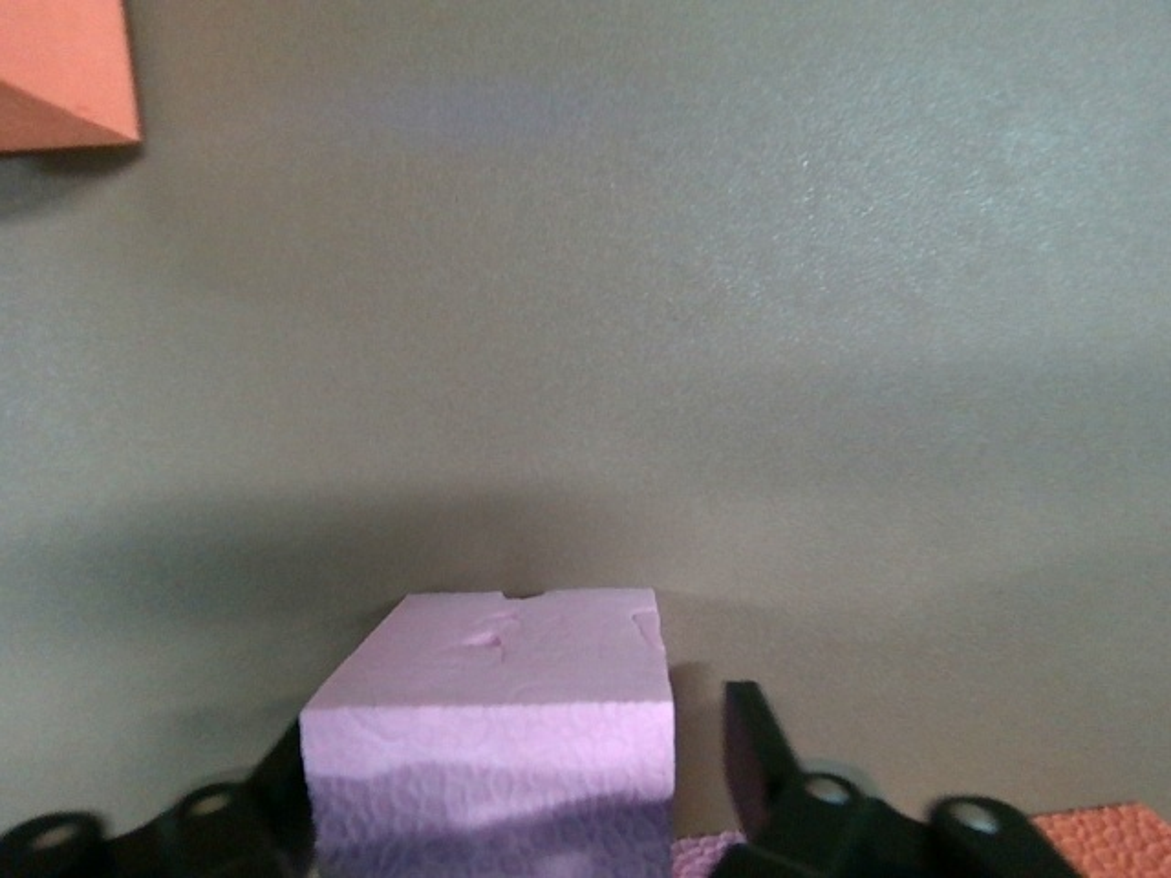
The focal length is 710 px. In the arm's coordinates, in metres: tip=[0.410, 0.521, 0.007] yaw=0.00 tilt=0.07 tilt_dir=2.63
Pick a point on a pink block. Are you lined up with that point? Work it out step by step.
Pink block: at (489, 739)
Going straight down, the gripper lands at: (543, 699)
Offset right in the picture ≈ -0.002 m
Offset up in the picture ≈ 0.016 m (measured in the arm's xy plane; from this camera angle, the point appears below the landing spot)
Picture right, in the arm's axes = (cos(yaw), sin(yaw)) = (cos(0.00), sin(0.00)) = (1.000, 0.000)
Picture up, in the arm's axes = (-sin(yaw), cos(yaw)) = (0.000, 1.000)
Move = offset right · picture right + offset up · picture up = -0.002 · (1.000, 0.000) + 0.016 · (0.000, 1.000) = (-0.002, 0.016) m
New position = tip + move = (0.410, 0.521) + (-0.002, 0.016) = (0.408, 0.537) m
Distance to move = √((-0.002)² + 0.016²) = 0.016 m
Lined up (within 0.02 m)? 0.016 < 0.02, so yes
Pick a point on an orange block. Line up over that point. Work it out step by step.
Orange block: at (66, 83)
Going straight down, the gripper lands at: (543, 699)
Offset right in the picture ≈ -0.093 m
Offset up in the picture ≈ 0.135 m
Picture right, in the arm's axes = (cos(yaw), sin(yaw)) = (cos(0.00), sin(0.00)) = (1.000, 0.000)
Picture up, in the arm's axes = (-sin(yaw), cos(yaw)) = (0.000, 1.000)
Move = offset right · picture right + offset up · picture up = -0.093 · (1.000, 0.000) + 0.135 · (0.000, 1.000) = (-0.093, 0.135) m
New position = tip + move = (0.410, 0.521) + (-0.093, 0.135) = (0.317, 0.656) m
Distance to move = √((-0.093)² + 0.135²) = 0.164 m
Lined up to begin with (within 0.02 m)? 0.164 ≥ 0.02, so no
